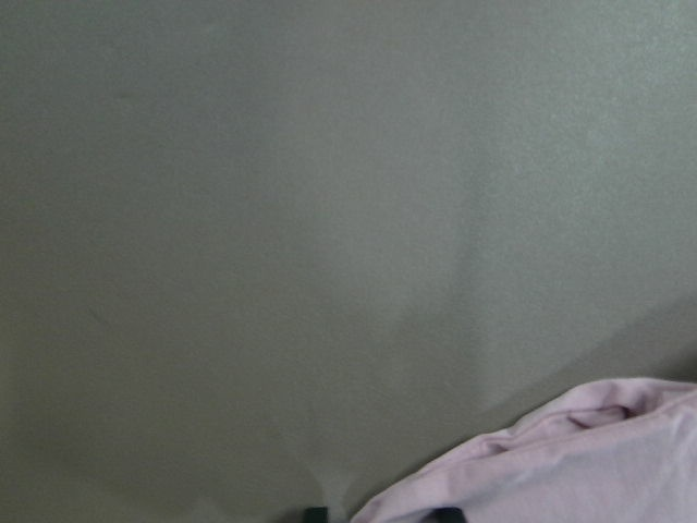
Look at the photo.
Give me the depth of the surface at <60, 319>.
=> approximately 151 millimetres
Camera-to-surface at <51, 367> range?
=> approximately 150 millimetres
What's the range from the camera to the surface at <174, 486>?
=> approximately 152 millimetres
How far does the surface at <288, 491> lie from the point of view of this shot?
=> approximately 155 millimetres
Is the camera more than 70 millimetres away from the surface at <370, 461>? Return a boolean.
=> true
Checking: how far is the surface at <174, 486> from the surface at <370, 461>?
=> approximately 60 millimetres
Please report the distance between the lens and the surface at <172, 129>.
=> approximately 155 millimetres
